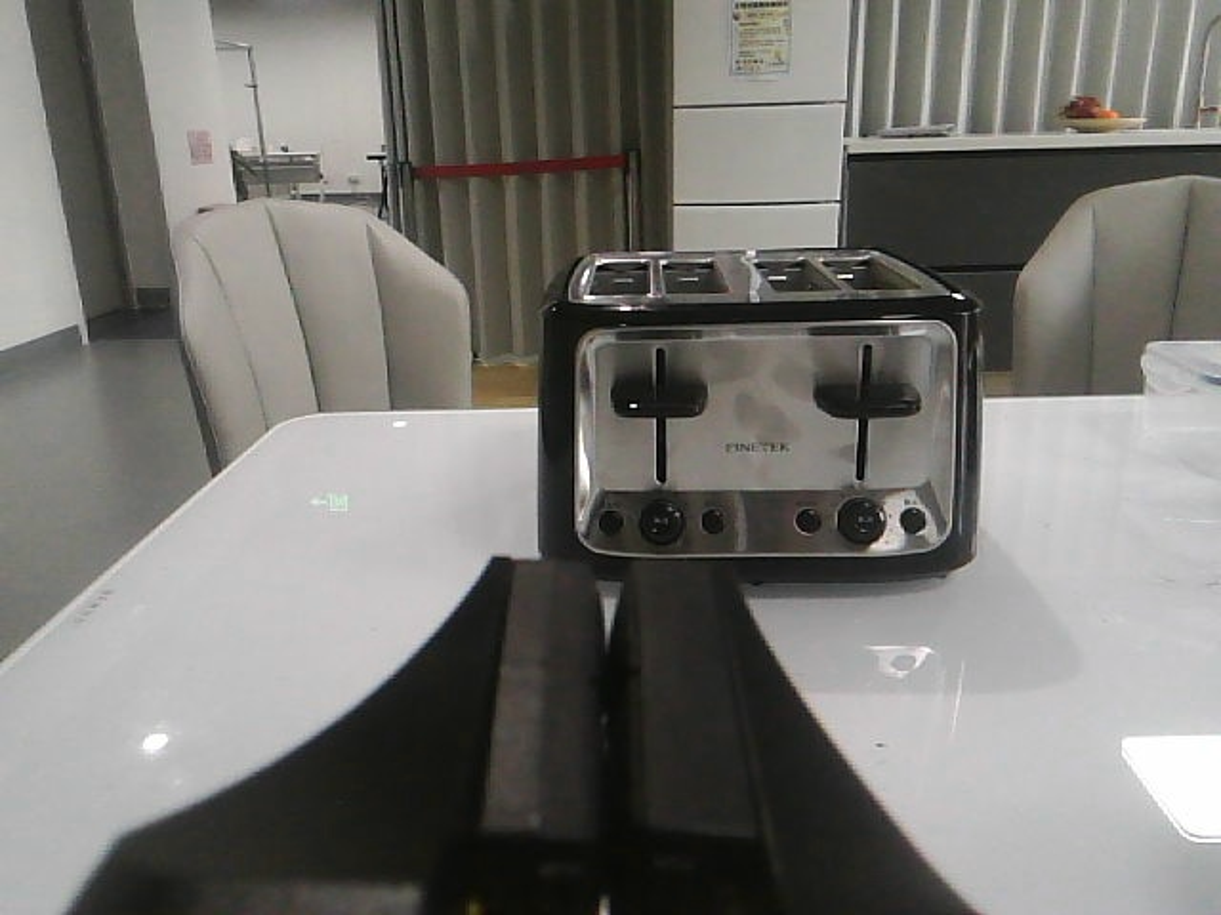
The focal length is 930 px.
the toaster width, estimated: 0.250 m
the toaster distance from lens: 0.535 m
